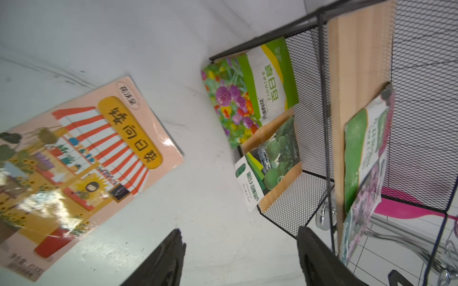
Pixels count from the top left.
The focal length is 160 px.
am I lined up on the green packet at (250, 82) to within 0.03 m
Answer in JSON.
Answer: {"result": false}
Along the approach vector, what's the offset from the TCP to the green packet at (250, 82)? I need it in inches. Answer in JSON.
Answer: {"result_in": 7.7}
